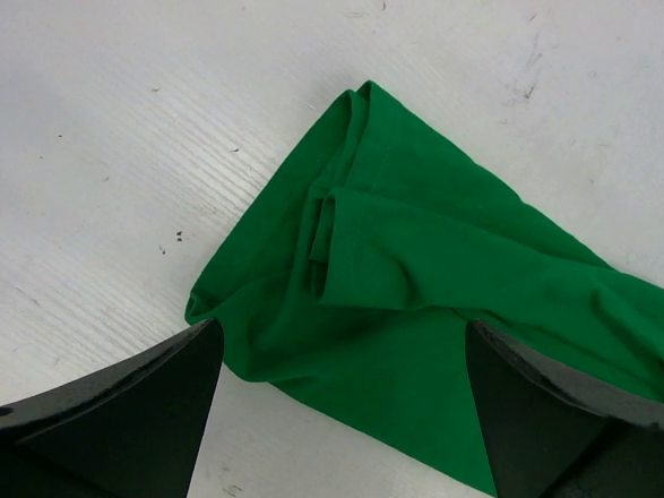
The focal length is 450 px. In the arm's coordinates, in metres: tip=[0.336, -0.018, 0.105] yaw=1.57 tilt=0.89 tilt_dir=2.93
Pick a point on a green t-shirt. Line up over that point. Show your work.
Green t-shirt: pixel (380, 240)
Where the gripper would land: (312, 306)
Gap right in the image: about 0.034 m
Gap up in the image: about 0.034 m
Image right, in the arm's axes = (cos(yaw), sin(yaw)) = (cos(1.57), sin(1.57)) = (0.001, 1.000)
Image up, in the arm's axes = (-sin(yaw), cos(yaw)) = (-1.000, 0.001)
Move = gap right * image right + gap up * image up = 0.034 * (0.001, 1.000) + 0.034 * (-1.000, 0.001) = (-0.034, 0.034) m
Target = tip + move = (0.336, -0.018) + (-0.034, 0.034) = (0.302, 0.016) m
Distance to move = sqrt((-0.034)^2 + 0.034^2) = 0.048 m
Lined up to begin with (within 0.02 m)? 0.048 >= 0.02, so no
